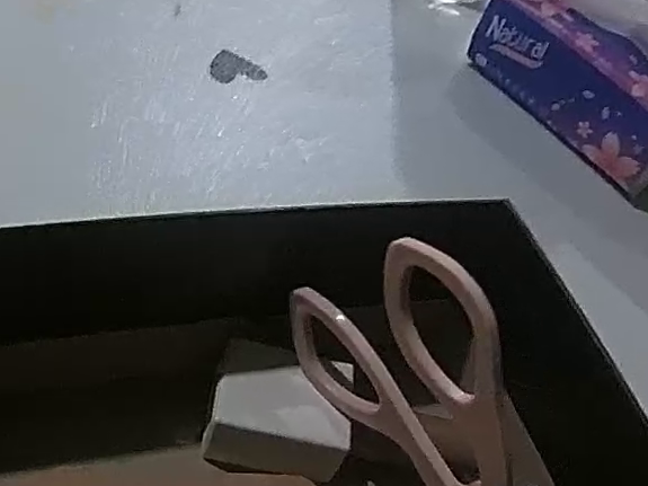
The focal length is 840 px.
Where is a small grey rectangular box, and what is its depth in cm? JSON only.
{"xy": [282, 422], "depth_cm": 22.5}
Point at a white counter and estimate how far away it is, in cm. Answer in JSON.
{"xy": [51, 67], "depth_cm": 34.0}
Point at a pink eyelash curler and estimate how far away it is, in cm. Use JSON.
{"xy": [486, 420], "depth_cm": 19.1}
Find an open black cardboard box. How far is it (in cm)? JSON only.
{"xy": [580, 342], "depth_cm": 21.2}
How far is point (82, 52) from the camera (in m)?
0.351
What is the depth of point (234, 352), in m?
0.237
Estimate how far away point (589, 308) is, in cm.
32.0
